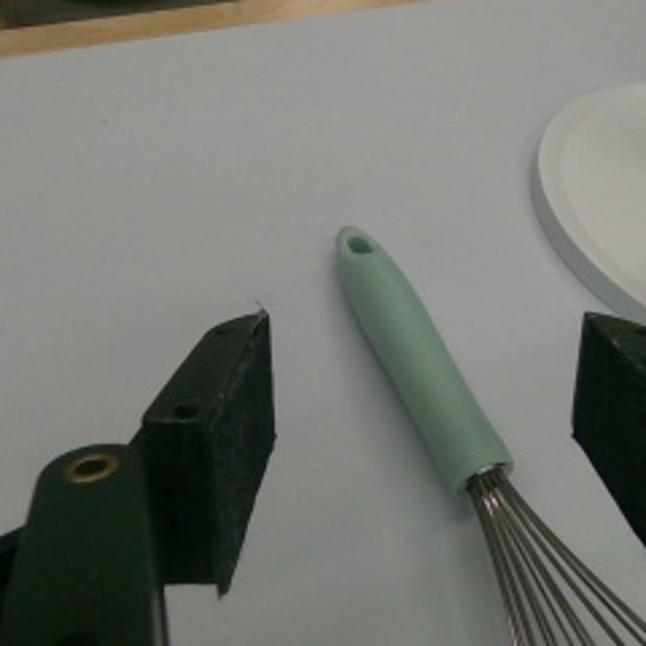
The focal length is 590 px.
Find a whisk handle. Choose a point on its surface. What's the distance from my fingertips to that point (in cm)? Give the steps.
Where the fingertips would meet: pixel (413, 362), depth ~ 11.4 cm
Whisk handle: pixel (464, 442), depth ~ 17.7 cm
Ahead = object depth - fingertip depth = 17.7 - 11.4 = 6.3 cm
Right of the fingertips ~ 2.1 cm
Down from the fingertips ~ 2.9 cm
Distance = sqrt(ahead**2 + right**2 + down**2) = sqrt(6.3**2 + 2.1**2 + 2.9**2) = 7.2 cm
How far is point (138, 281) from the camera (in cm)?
23.6
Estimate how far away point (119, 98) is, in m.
0.311
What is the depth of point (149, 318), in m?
0.225
